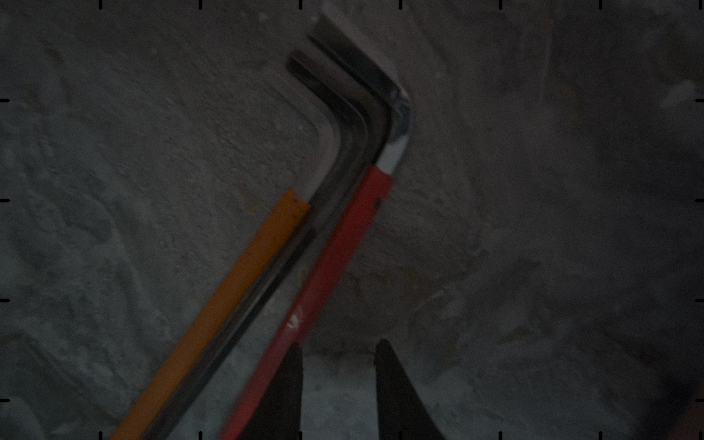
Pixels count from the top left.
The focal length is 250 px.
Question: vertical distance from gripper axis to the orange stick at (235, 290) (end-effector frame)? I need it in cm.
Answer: 1.8 centimetres up.

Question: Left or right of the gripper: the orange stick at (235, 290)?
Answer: Left.

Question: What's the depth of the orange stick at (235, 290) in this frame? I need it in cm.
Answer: Roughly 9.9 centimetres.

